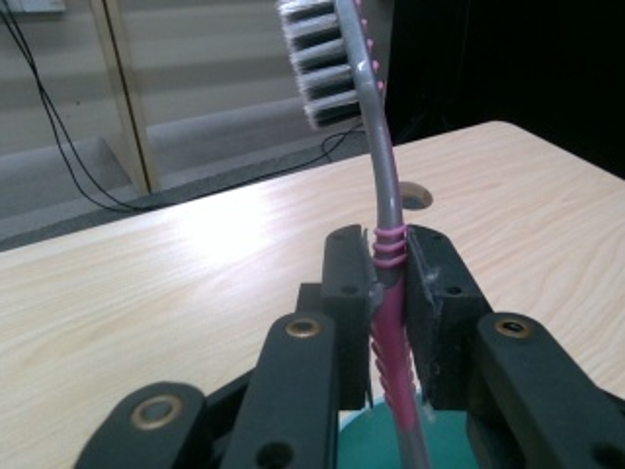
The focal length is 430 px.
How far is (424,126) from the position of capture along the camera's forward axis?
1.506m

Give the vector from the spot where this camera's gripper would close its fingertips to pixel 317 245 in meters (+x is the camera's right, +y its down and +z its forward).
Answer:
(-0.013, 0.001, 0.240)

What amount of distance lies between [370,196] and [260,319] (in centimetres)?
17.7

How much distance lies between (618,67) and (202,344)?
1.108m

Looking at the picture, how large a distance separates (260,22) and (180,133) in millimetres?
512

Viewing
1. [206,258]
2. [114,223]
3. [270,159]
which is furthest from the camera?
[270,159]

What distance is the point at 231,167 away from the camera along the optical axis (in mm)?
1657

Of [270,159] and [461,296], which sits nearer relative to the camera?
[461,296]

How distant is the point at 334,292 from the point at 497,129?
54.4cm

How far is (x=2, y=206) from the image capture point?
139.3 cm

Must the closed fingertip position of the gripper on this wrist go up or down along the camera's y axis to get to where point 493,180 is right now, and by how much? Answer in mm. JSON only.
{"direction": "up", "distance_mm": 66}

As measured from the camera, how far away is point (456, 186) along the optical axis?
0.432m

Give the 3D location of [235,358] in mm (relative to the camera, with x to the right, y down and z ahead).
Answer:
(-47, 77, 267)

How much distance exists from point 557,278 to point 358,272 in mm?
314

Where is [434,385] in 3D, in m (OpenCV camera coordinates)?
(0.023, 0.029, 0.078)

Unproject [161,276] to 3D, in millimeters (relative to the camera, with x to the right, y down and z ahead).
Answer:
(-110, 31, 317)

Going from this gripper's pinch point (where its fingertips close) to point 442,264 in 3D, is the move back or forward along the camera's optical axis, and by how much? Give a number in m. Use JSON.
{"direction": "back", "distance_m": 0.028}

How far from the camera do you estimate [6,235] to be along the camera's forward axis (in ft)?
4.293

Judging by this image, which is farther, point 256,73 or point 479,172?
point 256,73

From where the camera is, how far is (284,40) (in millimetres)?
1481

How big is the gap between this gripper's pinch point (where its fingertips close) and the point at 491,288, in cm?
24.4

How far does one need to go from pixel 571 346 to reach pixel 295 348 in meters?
0.287

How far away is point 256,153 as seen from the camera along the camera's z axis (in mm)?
1740

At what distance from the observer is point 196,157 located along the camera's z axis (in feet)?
5.359

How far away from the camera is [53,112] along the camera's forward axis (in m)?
1.199

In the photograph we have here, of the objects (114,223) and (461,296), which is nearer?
(461,296)

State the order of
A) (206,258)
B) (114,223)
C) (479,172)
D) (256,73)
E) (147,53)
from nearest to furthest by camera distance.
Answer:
1. (206,258)
2. (114,223)
3. (479,172)
4. (147,53)
5. (256,73)
